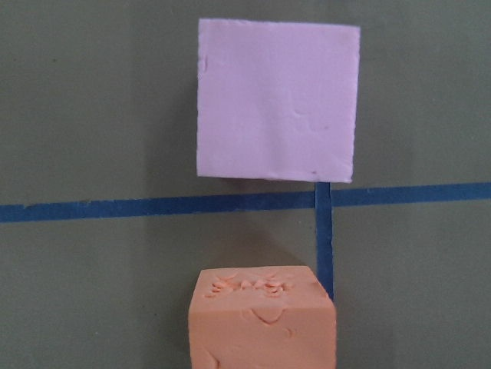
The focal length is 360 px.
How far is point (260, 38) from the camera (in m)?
0.136
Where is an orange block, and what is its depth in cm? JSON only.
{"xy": [263, 317], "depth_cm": 14.7}
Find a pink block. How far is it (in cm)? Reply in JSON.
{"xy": [278, 82], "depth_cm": 13.8}
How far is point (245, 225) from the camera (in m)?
0.202
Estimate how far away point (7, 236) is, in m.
0.197
